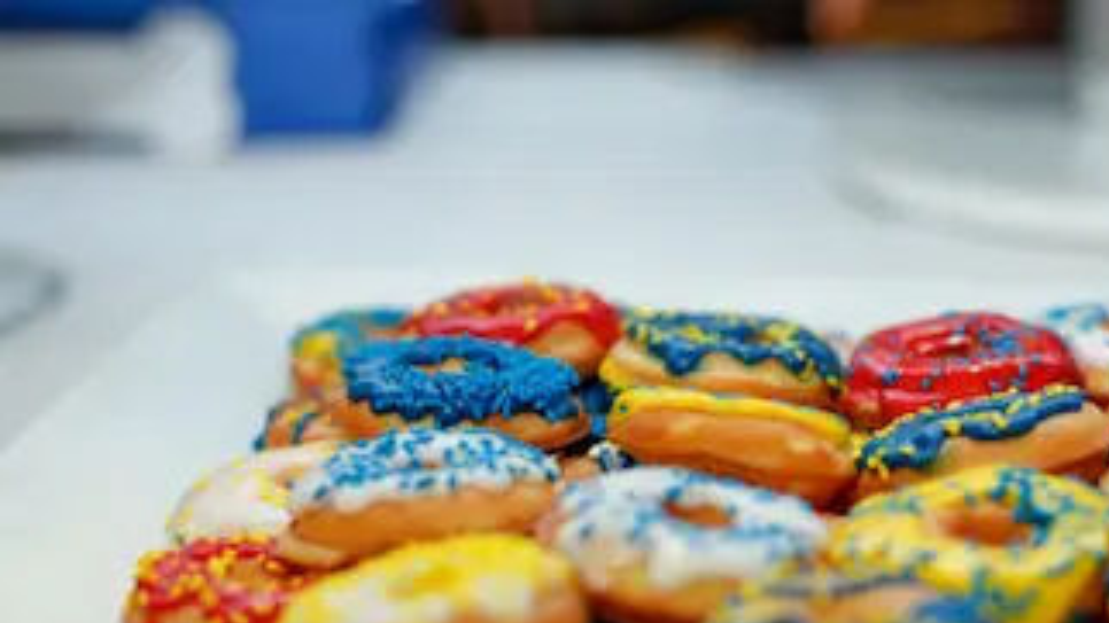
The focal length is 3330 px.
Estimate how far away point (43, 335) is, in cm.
88.7
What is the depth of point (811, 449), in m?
0.654
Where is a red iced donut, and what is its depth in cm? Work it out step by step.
Location: (952, 366)
Endpoints: (848, 383), (1065, 349)
Apparent span = √((1065 − 848)² + (383 − 349)²) = 220 px
Physical span ≈ 4.6 cm
Distance from the camera = focal length × physical span ÷ apparent span = 3330 × 4.6 ÷ 220 = 69.6 cm
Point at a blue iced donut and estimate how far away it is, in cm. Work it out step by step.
Location: (463, 390)
Endpoints: (346, 380), (587, 397)
Apparent span = √((587 − 346)² + (397 − 380)²) = 242 px
Physical span ≈ 5.0 cm
Distance from the camera = focal length × physical span ÷ apparent span = 3330 × 5.0 ÷ 242 = 68.8 cm
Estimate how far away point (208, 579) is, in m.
0.623
